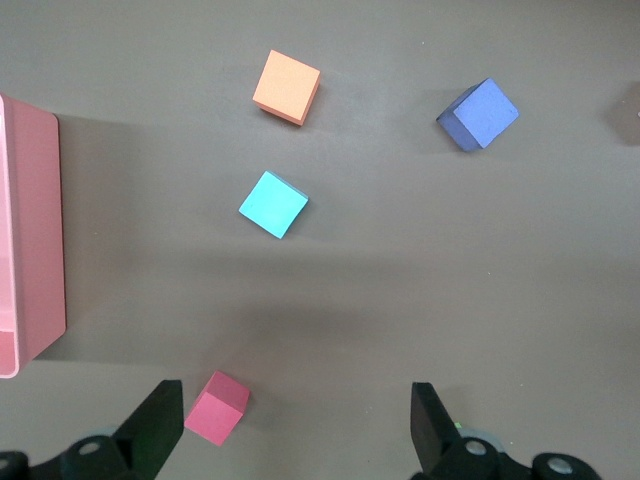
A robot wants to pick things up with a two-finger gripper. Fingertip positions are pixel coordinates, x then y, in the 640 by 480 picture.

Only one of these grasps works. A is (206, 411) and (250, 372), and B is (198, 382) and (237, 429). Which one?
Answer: B

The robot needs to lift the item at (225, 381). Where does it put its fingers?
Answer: [[193, 390], [242, 420]]

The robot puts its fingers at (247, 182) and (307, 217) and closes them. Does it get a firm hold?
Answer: Yes

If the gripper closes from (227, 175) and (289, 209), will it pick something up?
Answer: No

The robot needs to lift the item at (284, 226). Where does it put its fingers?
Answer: [[248, 185], [301, 221]]

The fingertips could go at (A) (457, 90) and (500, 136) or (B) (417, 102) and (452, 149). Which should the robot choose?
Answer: A

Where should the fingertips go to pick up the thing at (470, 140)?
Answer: [[459, 87], [495, 140]]

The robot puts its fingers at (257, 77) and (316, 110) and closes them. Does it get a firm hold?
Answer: Yes

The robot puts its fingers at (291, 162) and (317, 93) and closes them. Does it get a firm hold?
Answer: No

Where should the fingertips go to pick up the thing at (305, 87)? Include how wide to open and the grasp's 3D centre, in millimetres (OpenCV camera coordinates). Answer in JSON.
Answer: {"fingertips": [[256, 77], [318, 105]], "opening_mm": 81, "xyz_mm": [-43, -185, 468]}

